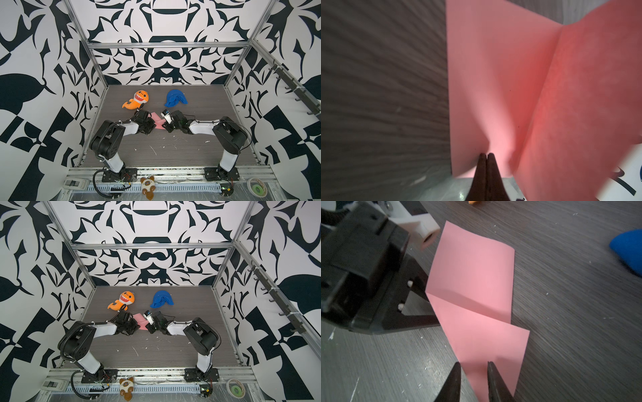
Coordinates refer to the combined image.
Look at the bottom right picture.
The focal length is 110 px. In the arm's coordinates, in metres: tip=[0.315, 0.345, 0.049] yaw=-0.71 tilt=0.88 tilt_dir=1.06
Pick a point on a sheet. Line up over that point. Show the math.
Sheet: pixel (473, 270)
Spot straight below the gripper: (476, 365)
Gap right in the image ≈ -0.004 m
Gap up in the image ≈ 0.110 m
Image right, in the arm's axes = (cos(yaw), sin(yaw)) = (cos(-0.71), sin(-0.71)) = (0.758, -0.652)
Image up, in the arm's axes = (-sin(yaw), cos(yaw)) = (0.652, 0.758)
Move = gap right * image right + gap up * image up = -0.004 * (0.758, -0.652) + 0.110 * (0.652, 0.758) = (0.069, 0.086) m
Goal = tip + move = (0.315, 0.345) + (0.069, 0.086) = (0.384, 0.431) m
Distance to move = sqrt(0.069^2 + 0.086^2) = 0.110 m
Lined up already (within 0.02 m)? 0.110 >= 0.02, so no
